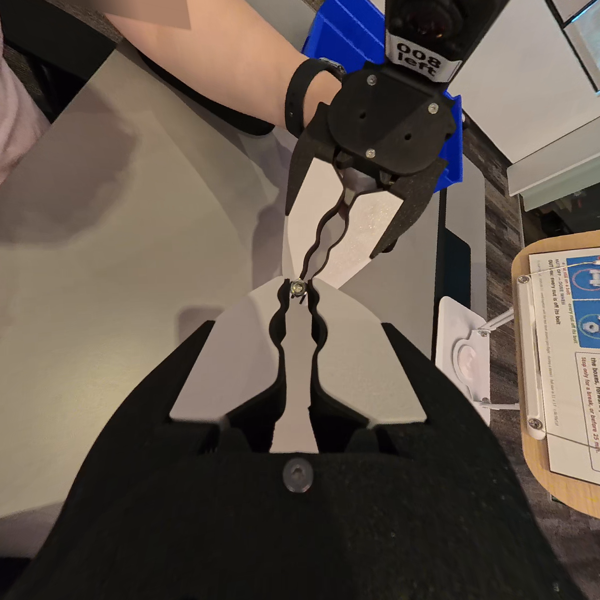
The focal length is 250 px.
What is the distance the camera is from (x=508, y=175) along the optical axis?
2.828 metres

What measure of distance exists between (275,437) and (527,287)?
1.282 ft

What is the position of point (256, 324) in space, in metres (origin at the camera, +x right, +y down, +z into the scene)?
(-0.016, 0.009, 0.093)

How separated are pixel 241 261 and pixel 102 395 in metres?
0.189

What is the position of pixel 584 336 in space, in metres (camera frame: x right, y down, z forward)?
(0.348, 0.045, 0.308)

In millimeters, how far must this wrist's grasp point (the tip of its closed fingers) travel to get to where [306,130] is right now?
100

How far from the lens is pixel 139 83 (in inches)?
11.65

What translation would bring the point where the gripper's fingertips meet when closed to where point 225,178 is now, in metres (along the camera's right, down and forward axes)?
(-0.095, -0.146, 0.181)

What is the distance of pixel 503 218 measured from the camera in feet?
8.375

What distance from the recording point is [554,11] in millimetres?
1840

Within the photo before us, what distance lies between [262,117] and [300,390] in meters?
0.332

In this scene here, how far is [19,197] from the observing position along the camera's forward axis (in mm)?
224

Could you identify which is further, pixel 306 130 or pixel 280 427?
pixel 280 427

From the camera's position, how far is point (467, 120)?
2.481m

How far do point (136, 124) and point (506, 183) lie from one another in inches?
144.61

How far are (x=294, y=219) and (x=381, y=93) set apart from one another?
8.9cm

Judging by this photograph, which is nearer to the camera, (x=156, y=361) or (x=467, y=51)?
(x=467, y=51)

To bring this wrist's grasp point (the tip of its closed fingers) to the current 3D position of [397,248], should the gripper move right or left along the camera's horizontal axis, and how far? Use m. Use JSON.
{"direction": "right", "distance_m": 0.177}

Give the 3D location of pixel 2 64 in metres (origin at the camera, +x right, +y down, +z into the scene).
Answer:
(-0.298, -0.236, 0.253)

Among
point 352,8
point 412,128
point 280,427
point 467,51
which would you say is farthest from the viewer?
point 352,8

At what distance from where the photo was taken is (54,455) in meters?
0.202

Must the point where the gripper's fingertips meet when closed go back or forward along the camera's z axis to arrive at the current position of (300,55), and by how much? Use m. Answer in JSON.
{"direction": "forward", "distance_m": 0.117}

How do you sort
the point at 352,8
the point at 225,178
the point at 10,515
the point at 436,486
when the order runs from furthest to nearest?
the point at 352,8, the point at 225,178, the point at 10,515, the point at 436,486

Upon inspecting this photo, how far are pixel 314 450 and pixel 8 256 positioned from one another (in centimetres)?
35.6

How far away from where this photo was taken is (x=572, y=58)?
199.7 cm

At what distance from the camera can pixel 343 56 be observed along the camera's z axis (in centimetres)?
44.5

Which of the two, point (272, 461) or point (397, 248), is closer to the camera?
point (272, 461)
